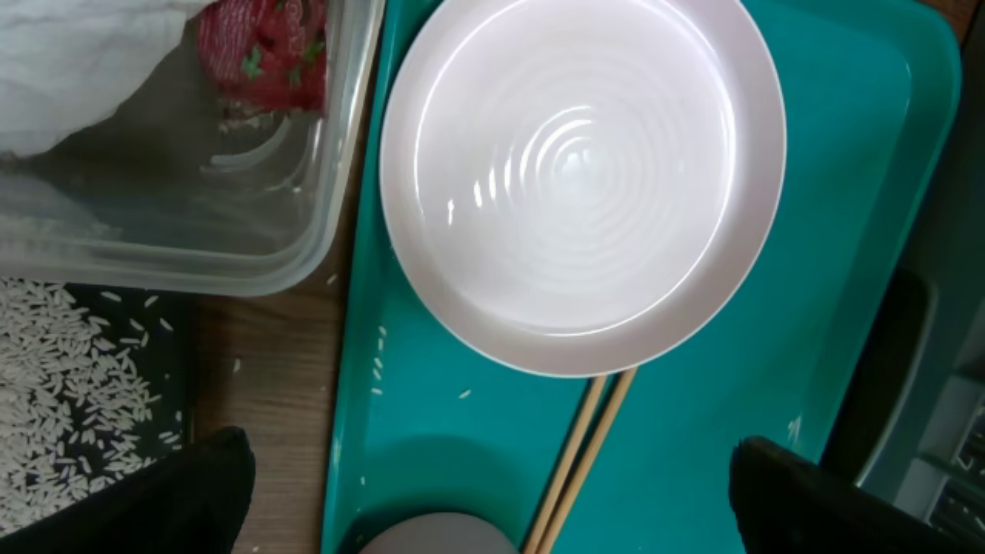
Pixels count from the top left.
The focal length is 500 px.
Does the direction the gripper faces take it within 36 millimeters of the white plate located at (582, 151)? No
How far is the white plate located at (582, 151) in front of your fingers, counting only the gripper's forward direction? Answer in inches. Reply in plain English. The white plate located at (582, 151) lies ahead of the gripper tips, along the gripper axis, by 6.4 inches.
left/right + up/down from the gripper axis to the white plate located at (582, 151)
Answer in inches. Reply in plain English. The in-plane displacement from the gripper axis to the white plate located at (582, 151) amounts to 1.6 inches to the right and 0.9 inches up.
